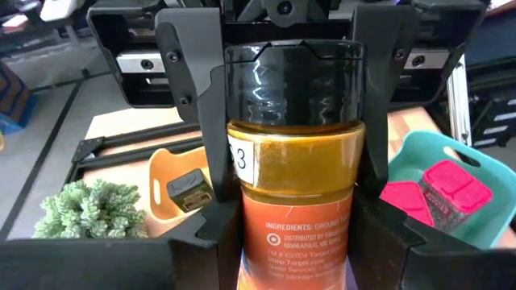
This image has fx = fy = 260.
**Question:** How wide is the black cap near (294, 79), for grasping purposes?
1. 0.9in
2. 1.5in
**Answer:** 1.

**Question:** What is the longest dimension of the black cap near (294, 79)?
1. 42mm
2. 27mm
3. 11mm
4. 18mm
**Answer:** 1.

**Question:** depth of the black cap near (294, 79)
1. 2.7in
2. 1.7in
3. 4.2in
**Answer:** 1.

